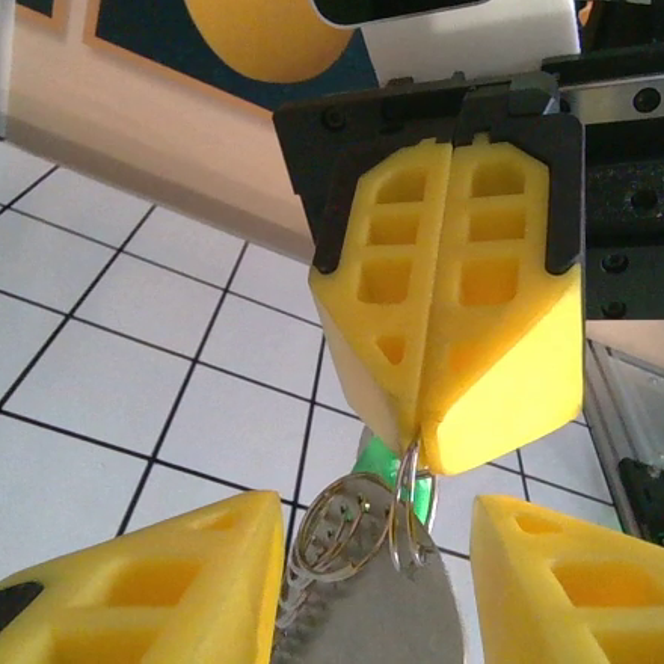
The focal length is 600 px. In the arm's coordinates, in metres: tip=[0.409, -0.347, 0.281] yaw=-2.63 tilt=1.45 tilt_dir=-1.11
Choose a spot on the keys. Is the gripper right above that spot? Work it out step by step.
Keys: at (364, 619)
Going straight down, the gripper lands at: (341, 574)
Error right in the picture: about 0.005 m
Error up in the picture: about -0.005 m
Picture right, in the arm's axes = (cos(yaw), sin(yaw)) = (cos(-2.63), sin(-2.63)) = (-0.872, -0.490)
Picture up, in the arm's axes = (-sin(yaw), cos(yaw)) = (0.490, -0.872)
Move = error right * picture right + error up * picture up = 0.005 * (-0.872, -0.490) + (-0.005) * (0.490, -0.872) = (-0.007, 0.002) m
Target = tip + move = (0.409, -0.347) + (-0.007, 0.002) = (0.402, -0.345) m
Length of the move = sqrt((-0.007)^2 + 0.002^2) = 0.007 m
Lined up (within 0.02 m)? 0.007 < 0.02, so yes
